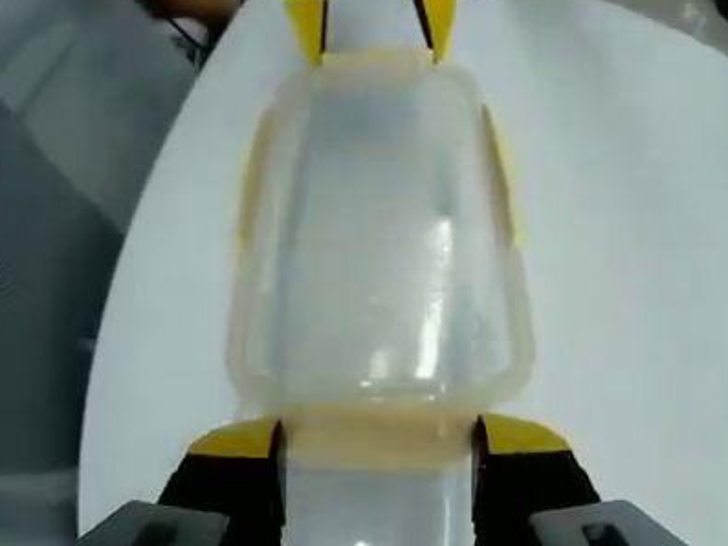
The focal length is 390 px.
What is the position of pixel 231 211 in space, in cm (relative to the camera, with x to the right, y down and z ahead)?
(-9.1, -4.1, 25.3)

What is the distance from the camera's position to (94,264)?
0.245m

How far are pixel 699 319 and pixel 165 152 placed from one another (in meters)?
0.448

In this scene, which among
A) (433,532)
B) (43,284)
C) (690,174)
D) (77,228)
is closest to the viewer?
(433,532)

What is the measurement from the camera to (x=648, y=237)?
0.805ft

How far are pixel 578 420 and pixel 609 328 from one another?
0.065 m

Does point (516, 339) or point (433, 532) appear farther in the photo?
point (516, 339)

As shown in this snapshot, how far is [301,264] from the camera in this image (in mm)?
194

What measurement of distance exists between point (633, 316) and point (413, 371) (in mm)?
175

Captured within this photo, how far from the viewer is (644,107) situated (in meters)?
0.301

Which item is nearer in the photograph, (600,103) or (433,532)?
(433,532)

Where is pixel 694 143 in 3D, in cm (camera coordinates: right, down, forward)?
(35.4, -12.8, 28.6)

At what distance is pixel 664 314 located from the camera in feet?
0.729

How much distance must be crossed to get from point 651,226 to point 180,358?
35.7cm

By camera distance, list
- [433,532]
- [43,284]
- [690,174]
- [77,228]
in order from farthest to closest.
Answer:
1. [690,174]
2. [77,228]
3. [43,284]
4. [433,532]

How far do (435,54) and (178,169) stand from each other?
0.204 meters

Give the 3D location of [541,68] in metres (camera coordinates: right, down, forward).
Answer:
(0.175, -0.197, 0.312)

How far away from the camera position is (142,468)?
0.192m

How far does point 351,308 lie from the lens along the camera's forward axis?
182 mm

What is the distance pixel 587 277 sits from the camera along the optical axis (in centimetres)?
23.4

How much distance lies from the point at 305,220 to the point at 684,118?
43.0 cm

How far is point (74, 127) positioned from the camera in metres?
0.228

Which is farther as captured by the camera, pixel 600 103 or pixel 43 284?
pixel 600 103
